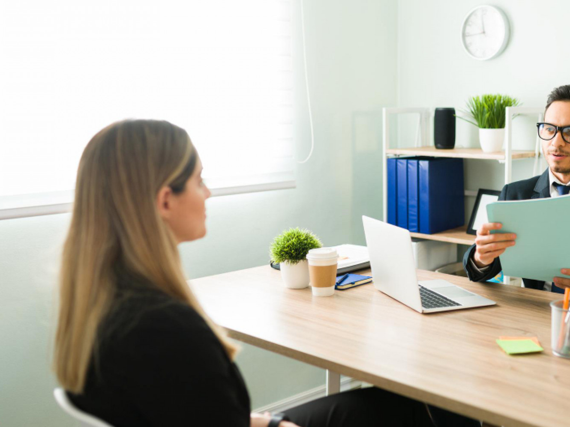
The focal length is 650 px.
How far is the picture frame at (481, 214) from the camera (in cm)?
305.2
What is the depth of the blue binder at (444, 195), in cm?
300.0
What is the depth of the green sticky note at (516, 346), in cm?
141.2
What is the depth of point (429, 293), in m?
1.783
